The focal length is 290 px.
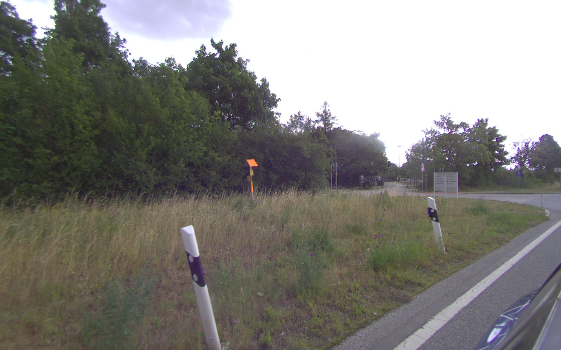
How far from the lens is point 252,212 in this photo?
823 cm

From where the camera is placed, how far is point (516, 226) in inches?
323

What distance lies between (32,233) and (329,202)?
907cm

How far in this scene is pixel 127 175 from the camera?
11566 mm

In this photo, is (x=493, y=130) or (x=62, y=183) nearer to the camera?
(x=62, y=183)

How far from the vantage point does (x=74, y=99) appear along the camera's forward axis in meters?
11.5

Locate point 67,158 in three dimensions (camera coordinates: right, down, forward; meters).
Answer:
(-7.79, -0.46, 10.77)

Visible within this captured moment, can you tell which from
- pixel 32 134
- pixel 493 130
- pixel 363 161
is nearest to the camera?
pixel 32 134

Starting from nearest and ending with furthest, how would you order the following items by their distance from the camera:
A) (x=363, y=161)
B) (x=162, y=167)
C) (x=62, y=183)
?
(x=62, y=183)
(x=162, y=167)
(x=363, y=161)

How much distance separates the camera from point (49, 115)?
9900 mm

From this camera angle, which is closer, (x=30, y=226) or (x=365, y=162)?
(x=30, y=226)

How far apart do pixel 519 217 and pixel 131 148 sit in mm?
13744

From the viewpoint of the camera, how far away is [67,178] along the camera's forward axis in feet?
34.7

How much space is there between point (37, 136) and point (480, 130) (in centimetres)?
4237

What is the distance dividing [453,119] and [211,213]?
126ft

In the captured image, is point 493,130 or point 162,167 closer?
point 162,167

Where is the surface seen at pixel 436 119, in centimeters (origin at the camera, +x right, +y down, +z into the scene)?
(2149, -679, 3915)

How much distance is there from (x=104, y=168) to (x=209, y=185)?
4310 mm

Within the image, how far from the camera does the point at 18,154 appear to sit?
9.56 meters

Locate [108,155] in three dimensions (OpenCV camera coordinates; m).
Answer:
(-7.16, -0.68, 12.37)

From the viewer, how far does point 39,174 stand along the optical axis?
10.2 m

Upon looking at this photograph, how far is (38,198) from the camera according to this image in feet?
33.5

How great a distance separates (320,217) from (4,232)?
280 inches
